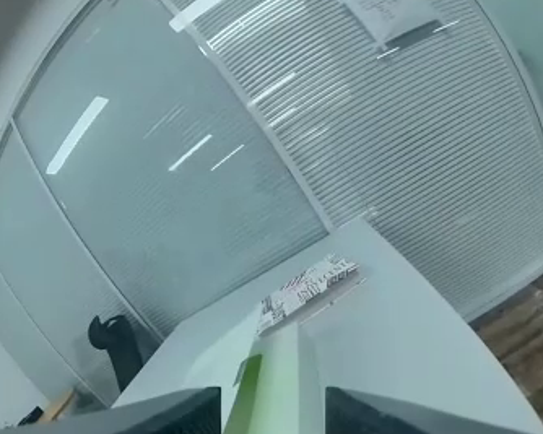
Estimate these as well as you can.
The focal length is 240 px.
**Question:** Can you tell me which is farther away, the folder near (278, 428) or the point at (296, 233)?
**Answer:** The point at (296, 233).

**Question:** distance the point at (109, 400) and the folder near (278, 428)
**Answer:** 2209 millimeters.

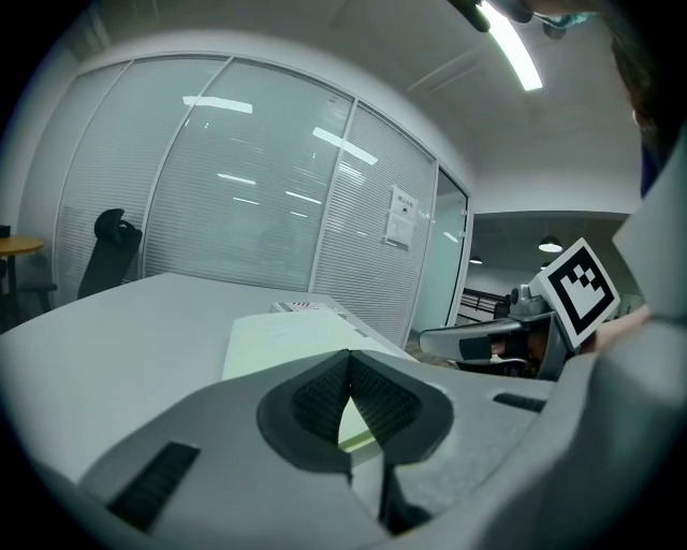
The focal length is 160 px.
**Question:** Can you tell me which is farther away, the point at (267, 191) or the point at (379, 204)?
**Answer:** The point at (379, 204).

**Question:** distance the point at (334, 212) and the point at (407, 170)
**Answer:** 898 millimeters.

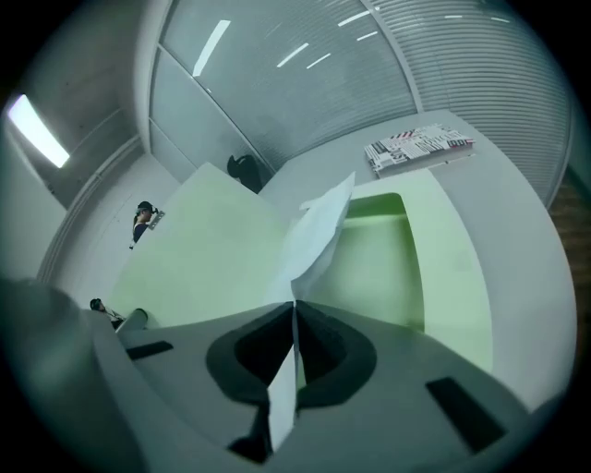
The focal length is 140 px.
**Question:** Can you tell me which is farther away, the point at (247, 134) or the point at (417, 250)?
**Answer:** The point at (247, 134).

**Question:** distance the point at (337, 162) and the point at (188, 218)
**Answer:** 497 millimeters.

